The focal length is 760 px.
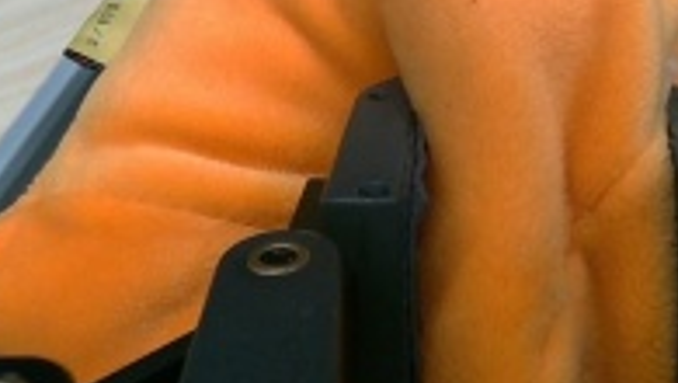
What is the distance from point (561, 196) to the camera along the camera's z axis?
0.285 feet

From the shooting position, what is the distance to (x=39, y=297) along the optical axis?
0.11 meters

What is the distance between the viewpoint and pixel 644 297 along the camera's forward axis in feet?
0.28

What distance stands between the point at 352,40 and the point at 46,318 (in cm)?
5.6

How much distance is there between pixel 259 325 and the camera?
0.219 ft

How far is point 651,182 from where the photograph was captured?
3.31 inches

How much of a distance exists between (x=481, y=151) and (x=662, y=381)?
34mm

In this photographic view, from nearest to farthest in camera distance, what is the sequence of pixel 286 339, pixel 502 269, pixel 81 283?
pixel 286 339
pixel 502 269
pixel 81 283

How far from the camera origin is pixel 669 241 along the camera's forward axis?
8.3 centimetres

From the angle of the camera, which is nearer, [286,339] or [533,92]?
[286,339]

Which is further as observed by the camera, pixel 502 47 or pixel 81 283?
pixel 81 283

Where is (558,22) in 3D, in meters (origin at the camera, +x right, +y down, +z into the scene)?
(0.026, -0.020, 0.086)

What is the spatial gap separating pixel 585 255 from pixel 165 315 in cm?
5.7

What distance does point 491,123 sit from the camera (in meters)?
0.09

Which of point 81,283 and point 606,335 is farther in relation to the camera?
point 81,283

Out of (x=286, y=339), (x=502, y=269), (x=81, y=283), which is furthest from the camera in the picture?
(x=81, y=283)

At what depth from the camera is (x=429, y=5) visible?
0.09 metres

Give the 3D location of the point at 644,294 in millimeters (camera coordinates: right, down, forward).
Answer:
(35, 12, 84)

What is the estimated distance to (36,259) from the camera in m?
0.11

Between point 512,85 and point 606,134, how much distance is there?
0.01 m

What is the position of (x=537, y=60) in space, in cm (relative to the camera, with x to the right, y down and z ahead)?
(2.4, -1.5, 8.6)
